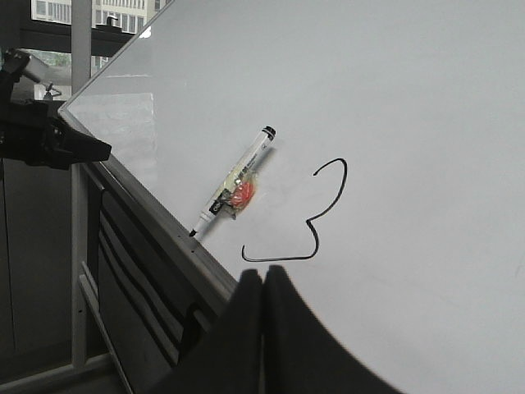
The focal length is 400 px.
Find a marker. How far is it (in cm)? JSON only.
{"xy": [265, 137], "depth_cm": 41.4}
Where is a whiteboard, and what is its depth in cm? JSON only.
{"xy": [405, 89], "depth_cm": 38.2}
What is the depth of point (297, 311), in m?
0.09
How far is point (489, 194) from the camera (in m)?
0.28
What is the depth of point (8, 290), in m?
1.04
